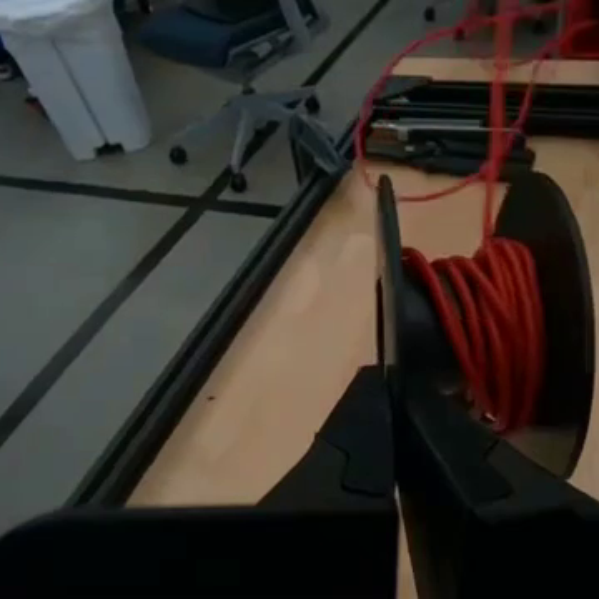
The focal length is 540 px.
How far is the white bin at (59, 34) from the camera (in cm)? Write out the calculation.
Actual size ≈ 39.3 cm
Edges: (30, 86), (126, 54)
Size in the image = sqrt((126 - 30)^2 + (86 - 54)^2) = 101 px
Distance = focal length * actual size / size in the image = 540 * 39.3 / 101 = 210.1 cm
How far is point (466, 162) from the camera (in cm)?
49.4
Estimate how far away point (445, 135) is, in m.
0.521
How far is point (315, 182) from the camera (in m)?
0.488
